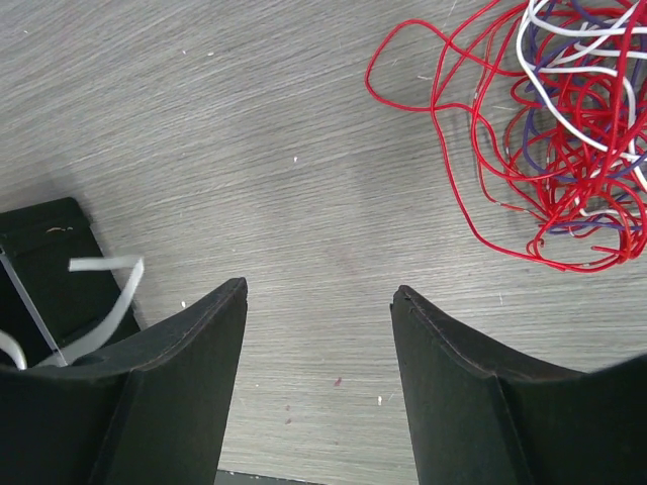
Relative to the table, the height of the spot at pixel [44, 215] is 0.036 metres.
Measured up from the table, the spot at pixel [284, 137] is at 0.000 metres.
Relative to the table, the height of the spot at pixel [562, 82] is 0.024 metres.
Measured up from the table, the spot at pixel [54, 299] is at 0.061 metres.
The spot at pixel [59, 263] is 0.043 metres above the table.
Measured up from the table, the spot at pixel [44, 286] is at 0.064 metres.
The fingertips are 0.121 metres off the table.
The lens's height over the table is 0.246 metres.
